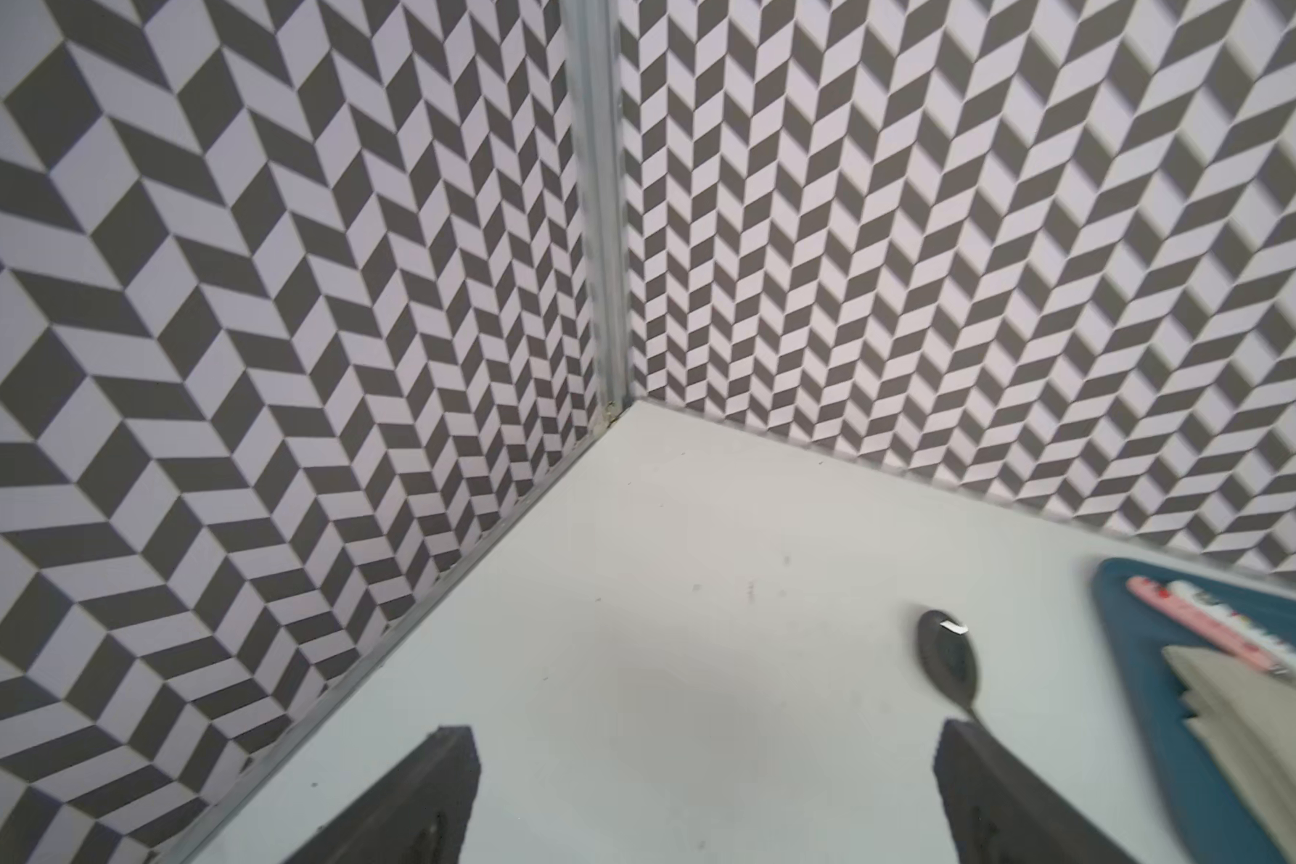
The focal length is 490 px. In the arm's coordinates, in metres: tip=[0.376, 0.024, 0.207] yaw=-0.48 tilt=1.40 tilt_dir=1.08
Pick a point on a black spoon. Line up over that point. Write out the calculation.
Black spoon: pixel (943, 638)
Spot straight below the gripper: below the image
Error right in the image: about 0.186 m
Error up in the image: about 0.138 m
Image right, in the arm's axes = (cos(yaw), sin(yaw)) = (cos(-0.48), sin(-0.48)) = (0.887, -0.462)
Image up, in the arm's axes = (-sin(yaw), cos(yaw)) = (0.462, 0.887)
Move = error right * image right + error up * image up = 0.186 * (0.887, -0.462) + 0.138 * (0.462, 0.887) = (0.229, 0.036) m
Target = tip + move = (0.376, 0.024) + (0.229, 0.036) = (0.605, 0.060) m
Length of the move = sqrt(0.229^2 + 0.036^2) = 0.232 m
Lined up to begin with (within 0.02 m)? 0.232 >= 0.02, so no
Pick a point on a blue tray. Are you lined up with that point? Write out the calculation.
Blue tray: pixel (1215, 829)
Spot straight below the gripper: below the image
Error right in the image: about 0.291 m
Error up in the image: about 0.042 m
Image right, in the arm's axes = (cos(yaw), sin(yaw)) = (cos(-0.48), sin(-0.48)) = (0.887, -0.462)
Image up, in the arm's axes = (-sin(yaw), cos(yaw)) = (0.462, 0.887)
Move = error right * image right + error up * image up = 0.291 * (0.887, -0.462) + 0.042 * (0.462, 0.887) = (0.278, -0.097) m
Target = tip + move = (0.376, 0.024) + (0.278, -0.097) = (0.654, -0.073) m
Length of the move = sqrt(0.278^2 + (-0.097)^2) = 0.294 m
Lined up (within 0.02 m)? 0.294 >= 0.02, so no
